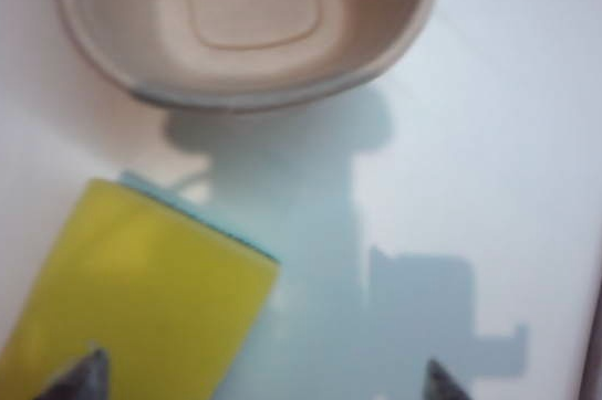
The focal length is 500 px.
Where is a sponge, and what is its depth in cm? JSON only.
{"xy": [143, 283], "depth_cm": 16.1}
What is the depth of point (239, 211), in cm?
19.7
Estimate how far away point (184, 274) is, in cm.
16.3
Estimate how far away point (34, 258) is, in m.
0.191
